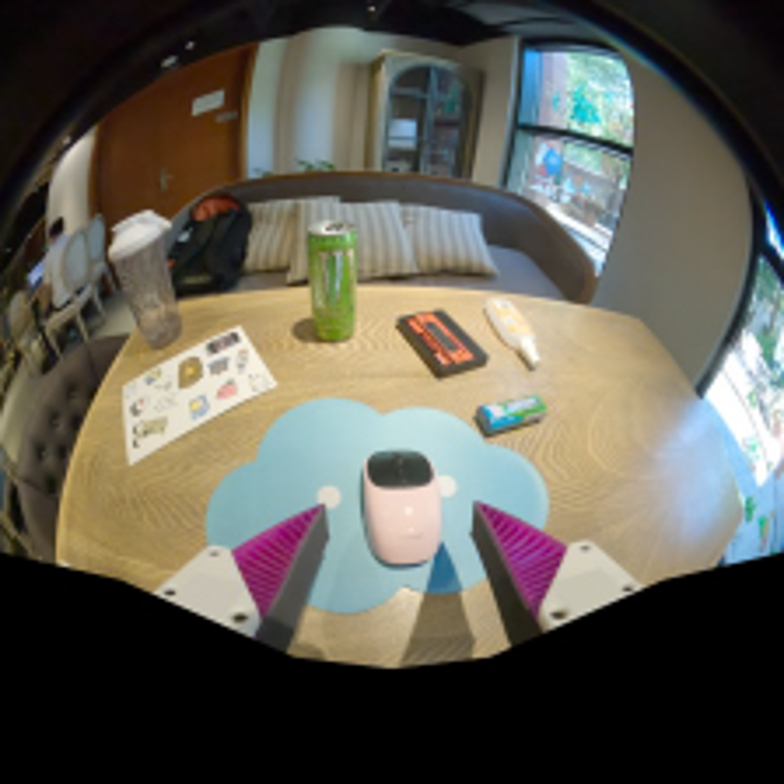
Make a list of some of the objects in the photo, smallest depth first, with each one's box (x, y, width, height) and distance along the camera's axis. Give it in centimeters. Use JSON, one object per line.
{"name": "pink computer mouse", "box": [364, 452, 77, 112], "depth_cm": 23.2}
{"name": "blue cloud-shaped mat", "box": [206, 399, 344, 213], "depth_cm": 28.4}
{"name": "green beverage can", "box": [308, 220, 49, 120], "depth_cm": 30.5}
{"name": "white sticker sheet", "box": [122, 326, 154, 140], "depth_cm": 30.8}
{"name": "white glue bottle", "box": [483, 298, 56, 70], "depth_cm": 45.6}
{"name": "black backpack", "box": [168, 192, 84, 106], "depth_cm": 91.8}
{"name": "striped pillow", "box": [287, 203, 133, 81], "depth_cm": 104.0}
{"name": "striped pillow", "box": [245, 196, 95, 77], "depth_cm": 108.9}
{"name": "striped pillow", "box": [399, 203, 98, 73], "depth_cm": 109.2}
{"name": "gray sofa", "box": [168, 172, 430, 132], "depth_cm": 125.0}

